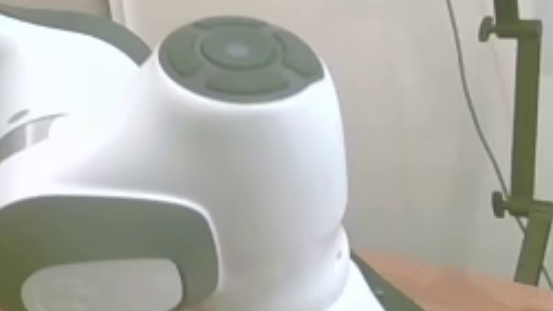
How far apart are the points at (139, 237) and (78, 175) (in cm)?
3.7
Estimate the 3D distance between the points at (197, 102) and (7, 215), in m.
0.094
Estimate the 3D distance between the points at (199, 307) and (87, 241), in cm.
10.4
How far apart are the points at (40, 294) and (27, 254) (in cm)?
2.4
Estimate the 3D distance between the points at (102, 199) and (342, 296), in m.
0.145
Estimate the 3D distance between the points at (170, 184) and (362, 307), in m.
0.131
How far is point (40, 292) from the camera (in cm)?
37.6
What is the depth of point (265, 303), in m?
0.411
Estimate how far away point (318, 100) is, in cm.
36.7
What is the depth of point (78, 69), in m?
0.434
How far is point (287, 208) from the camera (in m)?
0.378
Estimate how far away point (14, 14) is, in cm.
46.9
